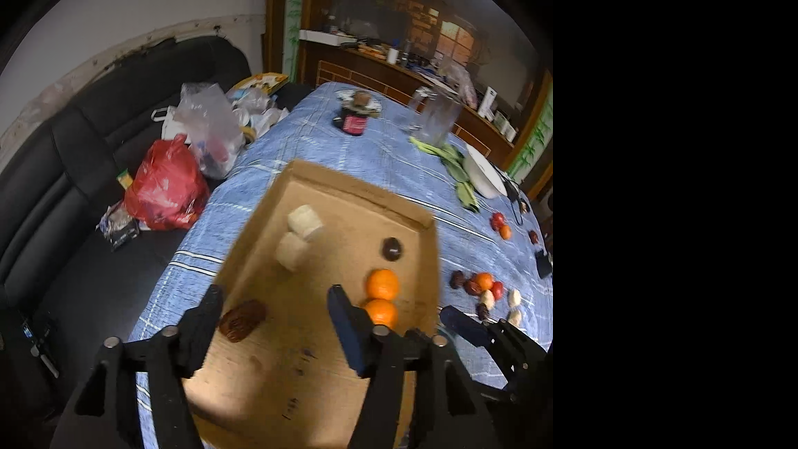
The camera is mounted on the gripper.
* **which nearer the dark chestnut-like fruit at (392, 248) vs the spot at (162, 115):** the dark chestnut-like fruit at (392, 248)
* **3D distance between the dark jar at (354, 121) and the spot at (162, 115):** 27.8 inches
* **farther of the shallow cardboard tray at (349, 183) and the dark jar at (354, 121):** the dark jar
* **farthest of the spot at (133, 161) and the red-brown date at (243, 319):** the spot at (133, 161)
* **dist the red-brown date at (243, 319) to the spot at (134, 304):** 20.4 inches
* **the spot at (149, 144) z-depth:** 26.9 inches
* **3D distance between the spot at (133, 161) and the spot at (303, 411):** 35.1 inches
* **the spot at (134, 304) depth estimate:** 19.1 inches
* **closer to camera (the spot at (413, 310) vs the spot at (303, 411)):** the spot at (303, 411)
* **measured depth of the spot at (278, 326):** 7.0 inches
